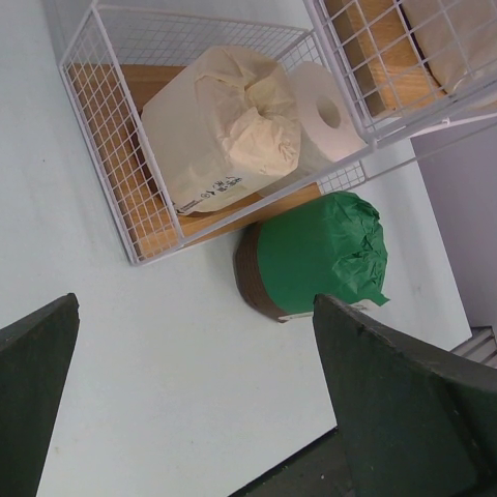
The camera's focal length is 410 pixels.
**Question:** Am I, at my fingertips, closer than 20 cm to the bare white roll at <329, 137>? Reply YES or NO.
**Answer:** NO

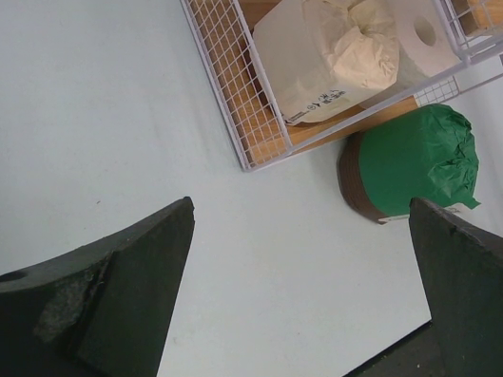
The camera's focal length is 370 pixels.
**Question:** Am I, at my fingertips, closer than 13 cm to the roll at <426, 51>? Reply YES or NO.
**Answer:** NO

